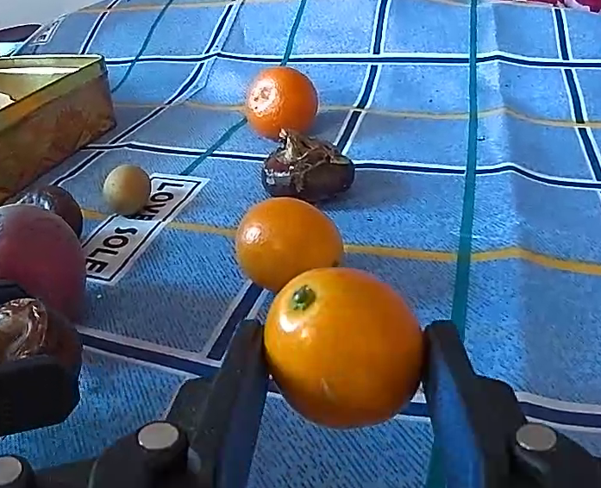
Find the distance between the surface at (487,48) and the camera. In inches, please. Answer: about 14.9 inches
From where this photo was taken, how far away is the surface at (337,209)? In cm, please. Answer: about 25.2 centimetres
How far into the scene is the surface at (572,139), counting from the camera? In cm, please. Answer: about 29.8 centimetres
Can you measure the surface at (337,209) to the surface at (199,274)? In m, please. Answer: about 0.075 metres
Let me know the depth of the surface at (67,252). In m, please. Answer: about 0.179 metres
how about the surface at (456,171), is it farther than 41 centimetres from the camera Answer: no
